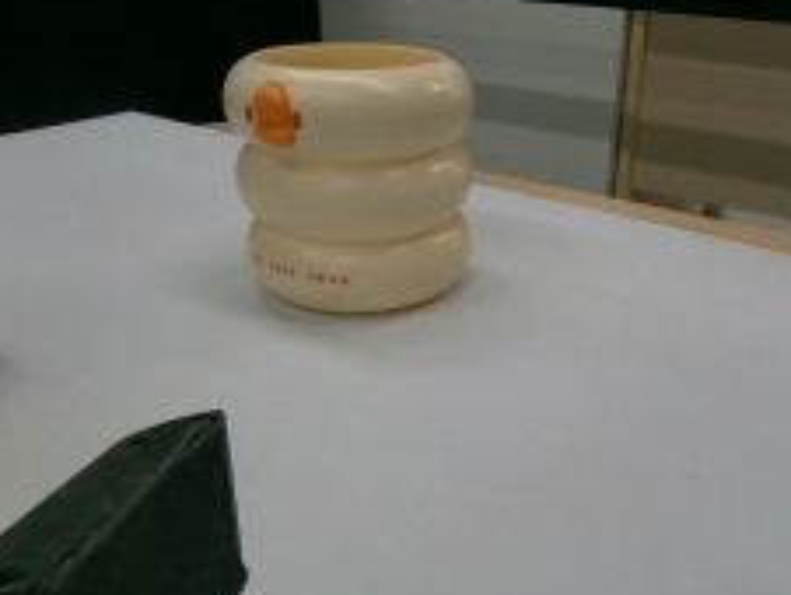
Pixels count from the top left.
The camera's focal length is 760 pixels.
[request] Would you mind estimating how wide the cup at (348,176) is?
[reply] about 9.7 centimeters
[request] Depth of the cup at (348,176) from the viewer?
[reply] about 29.5 centimeters
